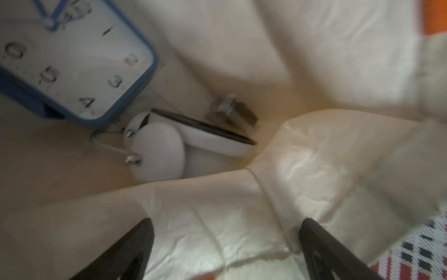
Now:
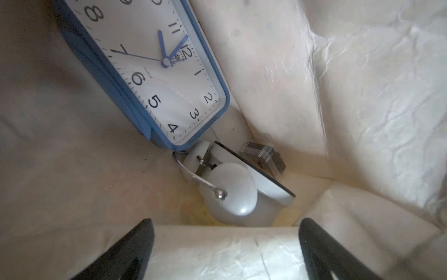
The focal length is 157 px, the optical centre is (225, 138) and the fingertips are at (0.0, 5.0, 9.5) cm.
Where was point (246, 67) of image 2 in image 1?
[175, 11]
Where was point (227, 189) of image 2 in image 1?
[141, 152]
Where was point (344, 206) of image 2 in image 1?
[301, 134]
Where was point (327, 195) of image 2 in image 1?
[284, 127]
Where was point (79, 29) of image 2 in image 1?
out of view
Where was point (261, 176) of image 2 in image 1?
[197, 131]
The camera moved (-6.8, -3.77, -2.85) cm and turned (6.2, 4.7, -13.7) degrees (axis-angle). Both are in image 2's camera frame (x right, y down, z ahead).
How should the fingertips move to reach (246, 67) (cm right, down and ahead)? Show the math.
Match in image 1: (175, 11)
Lens distortion: small
Corrected for the turn = (175, 11) rotated by (-6.2, -4.7, 13.7) degrees = (193, 26)
Shift in x = 193 - 246 = -53 px
Pixels from centre = 193 - 225 = -32 px
Depth = (focal length · move right - pixels from centre · move ahead) / shift = (157 · (-6.8) - (-32) · (-2.85)) / (-53) = (-1067.6 - 91.2) / (-53) = -1158.8 / (-53) = 21.9 cm
Right of the camera ≈ 2.9 cm
Down from the camera ≈ -9.2 cm
From the fingertips = (right, down, depth) - fingertips = (2.9, -9.2, 21.9) - (0.0, 5.0, 9.5) = (2.9, -14.2, 12.4) cm
Would closing now pinch that exact spot? no
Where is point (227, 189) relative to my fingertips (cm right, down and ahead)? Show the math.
Match in image 1: (141, 152)
Lens distortion: small
Corrected for the turn = (141, 152) rotated by (-6.2, -4.7, 13.7) degrees = (120, 147)
Shift in x = 120 - 227 = -107 px
Pixels from centre = 120 - 225 = -105 px
Depth = (focal length · move right - pixels from centre · move ahead) / shift = (157 · (-6.8) - (-105) · (-2.85)) / (-107) = (-1067.6 - 299.25) / (-107) = -1366.85 / (-107) = 12.8 cm
Right of the camera ≈ 0.1 cm
Down from the camera ≈ 3.9 cm
From the fingertips = (right, down, depth) - fingertips = (0.1, 3.9, 12.8) - (0.0, 5.0, 9.5) = (0.1, -1.1, 3.3) cm
Would closing now pinch that exact spot? no
